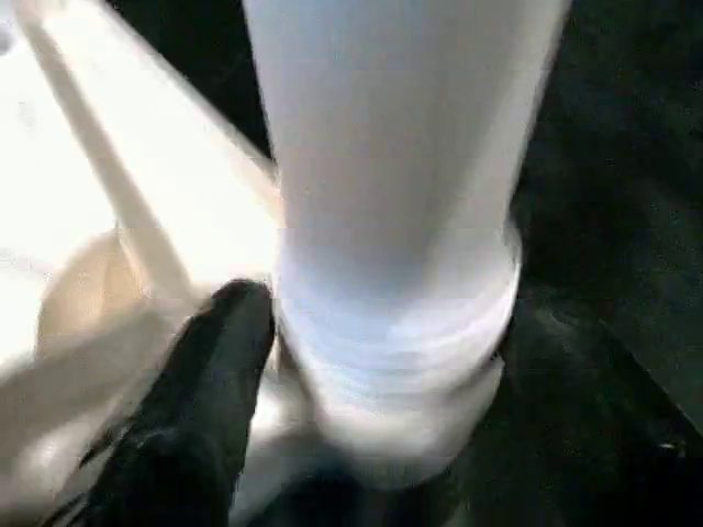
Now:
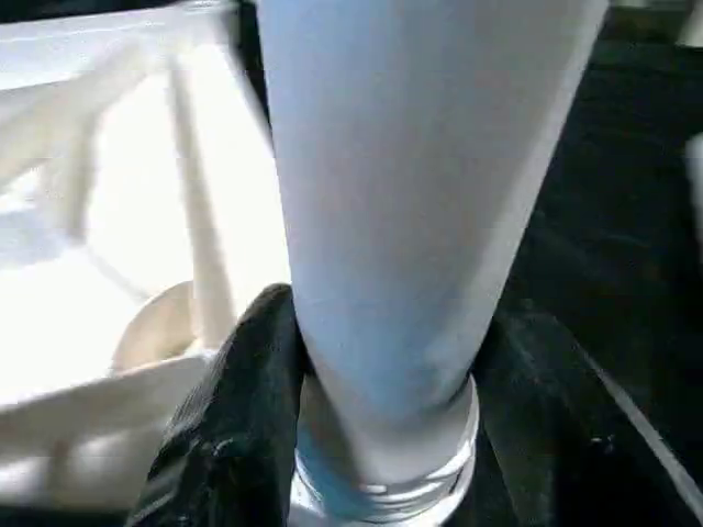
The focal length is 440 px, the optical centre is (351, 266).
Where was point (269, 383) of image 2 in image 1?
on the gripper
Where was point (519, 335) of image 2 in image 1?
on the gripper
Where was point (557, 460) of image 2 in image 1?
on the gripper
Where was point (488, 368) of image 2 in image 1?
on the gripper
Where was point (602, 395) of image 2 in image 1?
on the gripper
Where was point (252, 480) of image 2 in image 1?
on the gripper
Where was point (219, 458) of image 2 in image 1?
on the gripper
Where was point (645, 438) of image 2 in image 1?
on the gripper
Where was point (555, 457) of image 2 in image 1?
on the gripper
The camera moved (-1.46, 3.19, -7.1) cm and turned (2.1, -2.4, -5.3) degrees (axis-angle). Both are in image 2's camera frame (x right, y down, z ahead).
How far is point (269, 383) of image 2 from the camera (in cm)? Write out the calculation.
Same point in image 1: it moves with the camera, so can't triangulate
Estimated depth ≈ 6.2 cm
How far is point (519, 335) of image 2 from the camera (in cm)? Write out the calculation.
Same point in image 1: it moves with the camera, so can't triangulate
Estimated depth ≈ 7.0 cm
